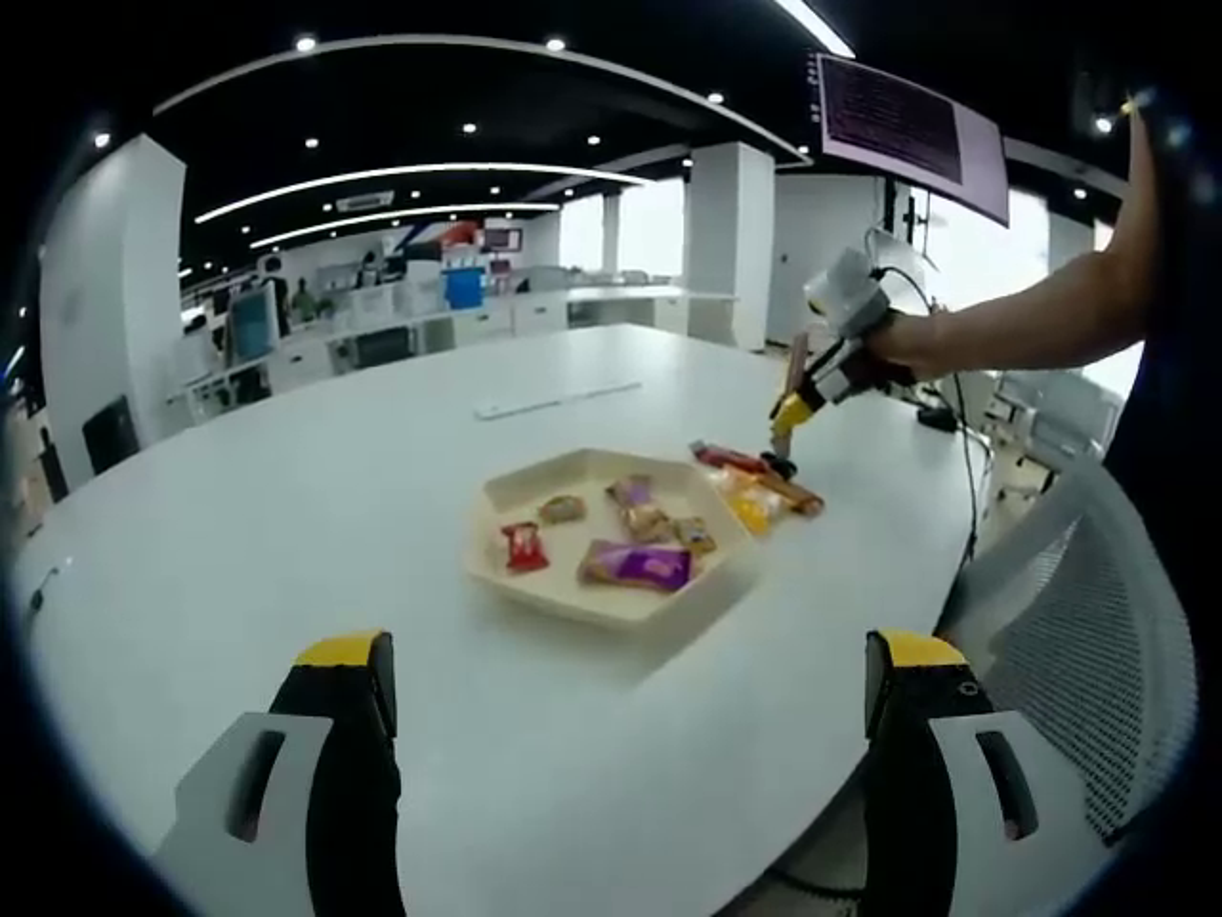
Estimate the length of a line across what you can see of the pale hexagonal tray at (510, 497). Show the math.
Physical span ≈ 22.8 cm
Edges: (475, 518), (757, 561)
Apparent span = √((757 - 475)² + (561 - 518)²) = 285 px
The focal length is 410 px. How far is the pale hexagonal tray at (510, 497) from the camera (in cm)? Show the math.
Depth = focal length × physical span / apparent span = 410 × 22.8 / 285 = 32.8 cm
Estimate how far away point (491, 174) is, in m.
4.770
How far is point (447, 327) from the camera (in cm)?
226.9
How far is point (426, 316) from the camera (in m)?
2.078
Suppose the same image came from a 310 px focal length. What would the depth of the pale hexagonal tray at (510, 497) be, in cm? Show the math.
Depth = focal length × physical span / apparent span = 310 × 22.8 / 285 = 24.8 cm
